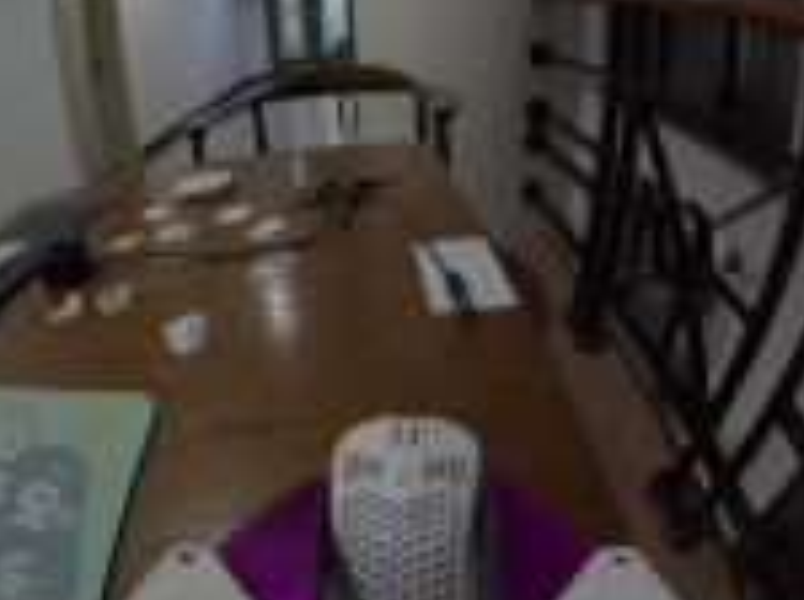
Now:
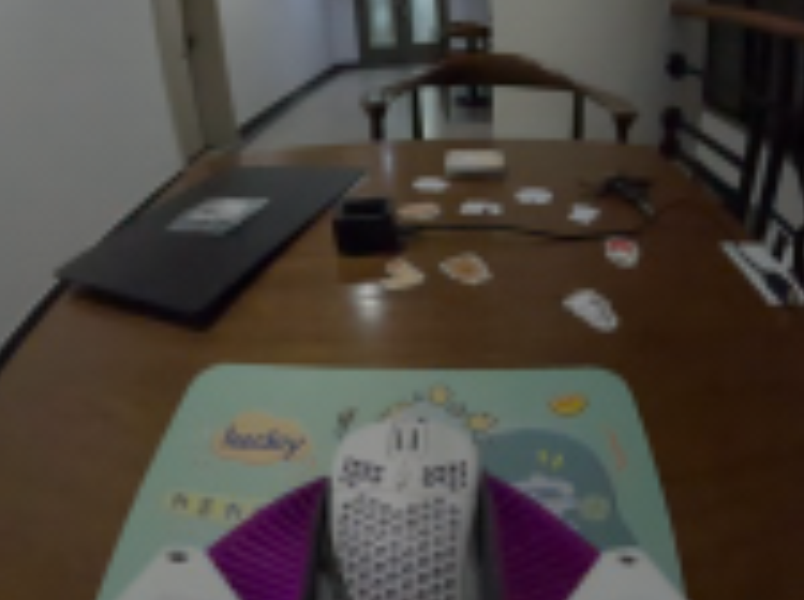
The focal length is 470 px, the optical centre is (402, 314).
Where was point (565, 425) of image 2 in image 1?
[81, 443]
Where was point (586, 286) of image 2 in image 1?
[196, 308]
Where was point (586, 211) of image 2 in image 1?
[272, 224]
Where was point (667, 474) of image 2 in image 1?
[133, 502]
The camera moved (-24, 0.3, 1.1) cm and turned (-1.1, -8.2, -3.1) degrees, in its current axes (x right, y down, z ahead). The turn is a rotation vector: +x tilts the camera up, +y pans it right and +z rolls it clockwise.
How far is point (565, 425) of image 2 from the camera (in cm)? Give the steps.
Match in image 1: (81, 443)
Lens distortion: too large to triangulate
Depth ≈ 22.9 cm
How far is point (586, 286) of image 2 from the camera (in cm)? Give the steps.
Match in image 1: (196, 308)
Lens distortion: too large to triangulate
Depth ≈ 32.9 cm
